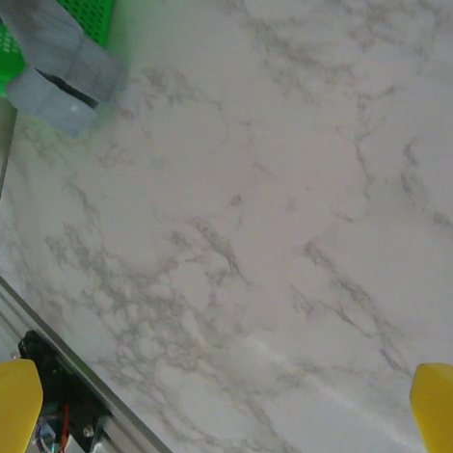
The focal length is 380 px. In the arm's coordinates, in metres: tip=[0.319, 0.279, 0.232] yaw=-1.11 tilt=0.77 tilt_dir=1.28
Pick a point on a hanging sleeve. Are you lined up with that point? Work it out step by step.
Hanging sleeve: pixel (60, 67)
Going straight down, the gripper lands at: (403, 302)
Error right in the picture ≈ -0.307 m
Error up in the picture ≈ 0.228 m
Picture right, in the arm's axes = (cos(yaw), sin(yaw)) = (cos(-1.11), sin(-1.11)) = (0.445, -0.896)
Picture up, in the arm's axes = (-sin(yaw), cos(yaw)) = (0.896, 0.445)
Move = error right * picture right + error up * picture up = -0.307 * (0.445, -0.896) + 0.228 * (0.896, 0.445) = (0.068, 0.377) m
Goal = tip + move = (0.319, 0.279) + (0.068, 0.377) = (0.387, 0.656) m
Distance to move = sqrt(0.068^2 + 0.377^2) = 0.383 m
Lined up (within 0.02 m)? 0.383 >= 0.02, so no
